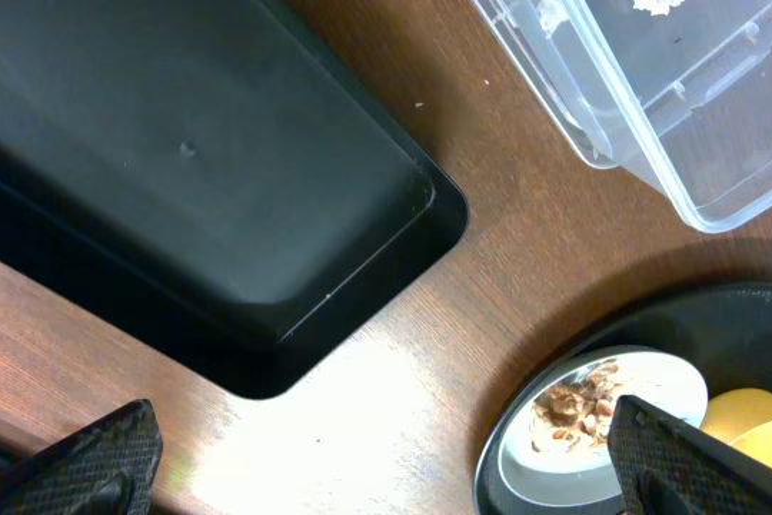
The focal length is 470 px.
What distance lies between the black tray seen at (176,166) and the tips of the gripper? Round it.
22 centimetres
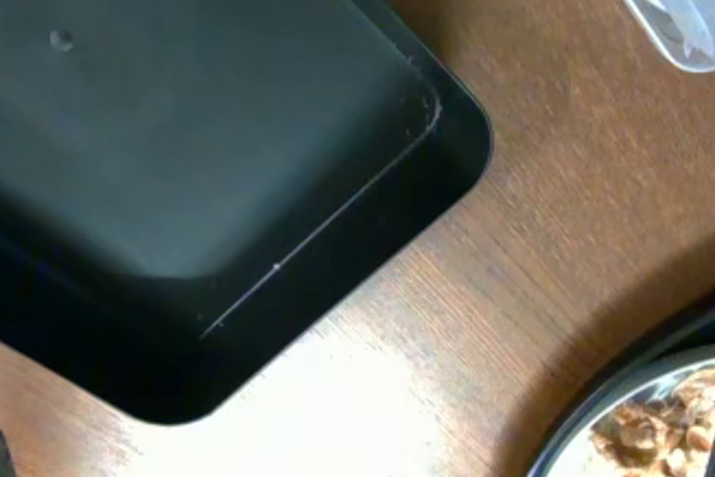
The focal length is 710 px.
What distance lies between the black tray seen at (42,68) and the tips of the gripper? Round it.
22 centimetres
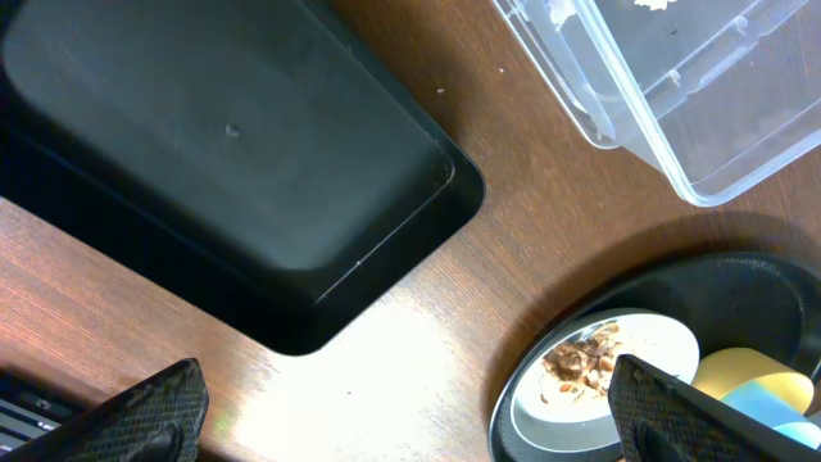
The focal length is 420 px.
What distance lies between the black tray seen at (742,295) and the tips of the gripper? Round it.
43 centimetres
